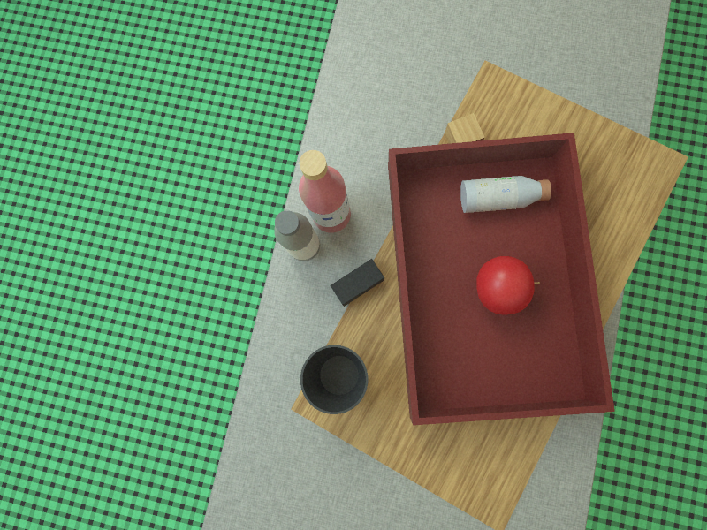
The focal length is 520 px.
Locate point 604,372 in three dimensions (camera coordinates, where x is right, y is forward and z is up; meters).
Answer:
(0.328, 0.681, -0.140)

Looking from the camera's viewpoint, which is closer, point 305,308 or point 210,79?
point 305,308

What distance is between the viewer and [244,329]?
62.44 inches

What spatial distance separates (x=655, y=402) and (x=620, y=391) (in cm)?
9.9

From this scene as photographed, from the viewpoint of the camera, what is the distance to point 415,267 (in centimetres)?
78.6

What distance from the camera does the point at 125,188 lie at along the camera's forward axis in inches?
65.85

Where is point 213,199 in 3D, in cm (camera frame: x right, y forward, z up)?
(-44.3, 165.3, 20.8)

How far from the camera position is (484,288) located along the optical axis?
2.339ft

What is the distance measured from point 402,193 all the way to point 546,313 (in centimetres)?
27.8

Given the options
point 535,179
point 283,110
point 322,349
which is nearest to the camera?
point 322,349

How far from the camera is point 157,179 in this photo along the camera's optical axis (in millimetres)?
1672

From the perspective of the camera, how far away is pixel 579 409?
26.58 inches

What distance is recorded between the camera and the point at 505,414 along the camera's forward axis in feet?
2.227

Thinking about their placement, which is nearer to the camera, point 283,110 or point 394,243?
point 394,243

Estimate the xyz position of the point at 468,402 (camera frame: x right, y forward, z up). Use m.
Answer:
(0.166, 0.753, -0.198)

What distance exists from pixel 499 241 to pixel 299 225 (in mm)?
316

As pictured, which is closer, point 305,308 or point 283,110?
point 305,308

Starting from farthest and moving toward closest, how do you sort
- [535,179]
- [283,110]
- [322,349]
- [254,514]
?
[283,110] > [535,179] > [254,514] > [322,349]

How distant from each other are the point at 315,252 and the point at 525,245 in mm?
315

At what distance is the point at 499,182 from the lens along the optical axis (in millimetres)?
753

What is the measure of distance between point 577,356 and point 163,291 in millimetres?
1256

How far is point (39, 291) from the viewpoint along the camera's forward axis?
1636mm

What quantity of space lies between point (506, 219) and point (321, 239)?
284 millimetres
